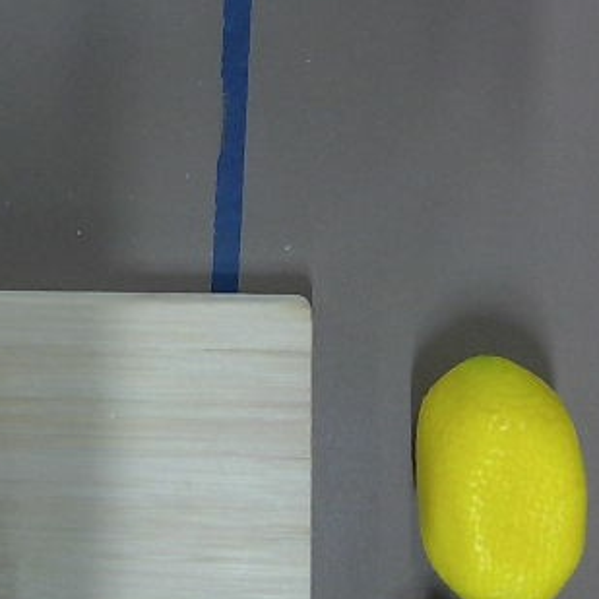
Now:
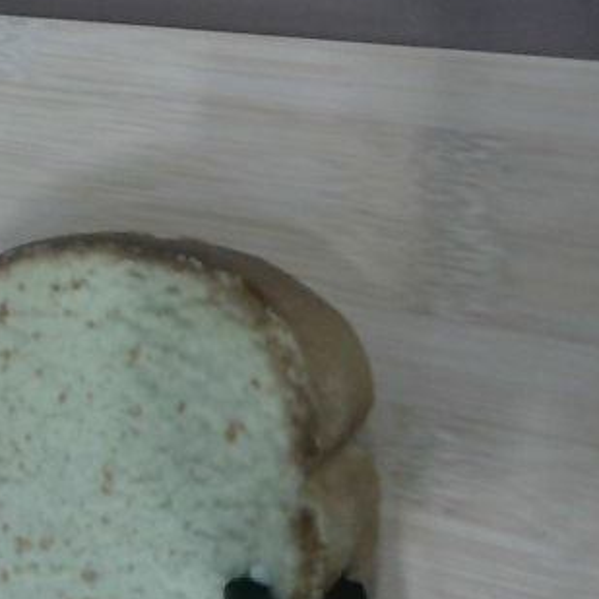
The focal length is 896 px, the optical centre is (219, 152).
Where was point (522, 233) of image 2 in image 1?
out of view
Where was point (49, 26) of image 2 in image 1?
out of view
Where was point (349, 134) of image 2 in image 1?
out of view
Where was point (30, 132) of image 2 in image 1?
out of view
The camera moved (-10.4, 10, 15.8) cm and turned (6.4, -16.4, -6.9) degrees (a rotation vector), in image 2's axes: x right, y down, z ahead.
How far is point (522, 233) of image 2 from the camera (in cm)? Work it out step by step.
Same point in image 1: out of view, so can't triangulate
Depth ≈ 18.0 cm
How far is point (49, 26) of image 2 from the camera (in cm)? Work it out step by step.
Same point in image 1: out of view, so can't triangulate
Depth ≈ 22.0 cm
